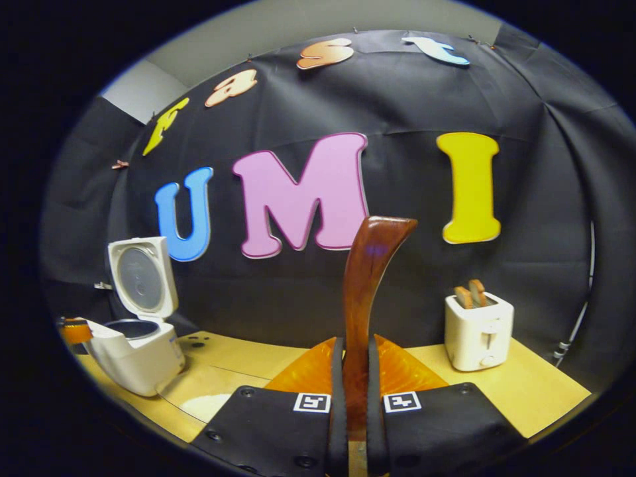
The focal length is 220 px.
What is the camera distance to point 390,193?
18.12 inches

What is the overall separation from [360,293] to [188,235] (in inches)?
25.79

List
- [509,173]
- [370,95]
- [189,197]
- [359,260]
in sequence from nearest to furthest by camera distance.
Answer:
[359,260] → [509,173] → [370,95] → [189,197]

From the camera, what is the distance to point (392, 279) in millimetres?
480

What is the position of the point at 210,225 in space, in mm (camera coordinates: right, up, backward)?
(-324, 45, -580)

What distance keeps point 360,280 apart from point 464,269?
471 mm

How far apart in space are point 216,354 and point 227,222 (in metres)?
0.475

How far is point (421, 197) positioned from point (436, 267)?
0.640 feet

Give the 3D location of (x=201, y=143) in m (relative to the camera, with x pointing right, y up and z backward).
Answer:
(-0.419, 0.370, -0.595)

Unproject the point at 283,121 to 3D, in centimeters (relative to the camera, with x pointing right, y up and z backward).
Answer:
(-11.1, 37.9, -52.5)

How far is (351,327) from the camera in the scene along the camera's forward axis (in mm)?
110

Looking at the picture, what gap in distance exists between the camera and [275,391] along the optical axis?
6.6 cm

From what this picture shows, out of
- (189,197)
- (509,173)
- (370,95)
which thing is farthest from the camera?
(189,197)

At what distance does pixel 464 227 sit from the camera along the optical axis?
1.361ft

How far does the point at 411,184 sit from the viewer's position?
1.460 feet

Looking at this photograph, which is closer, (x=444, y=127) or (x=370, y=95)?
(x=444, y=127)

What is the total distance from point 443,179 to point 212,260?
678 mm

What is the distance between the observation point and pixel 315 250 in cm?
51.5

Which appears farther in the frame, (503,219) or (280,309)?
(280,309)

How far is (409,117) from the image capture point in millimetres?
432

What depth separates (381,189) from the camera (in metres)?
0.465

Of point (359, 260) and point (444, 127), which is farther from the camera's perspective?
point (444, 127)

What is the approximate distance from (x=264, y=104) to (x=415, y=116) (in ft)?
1.510
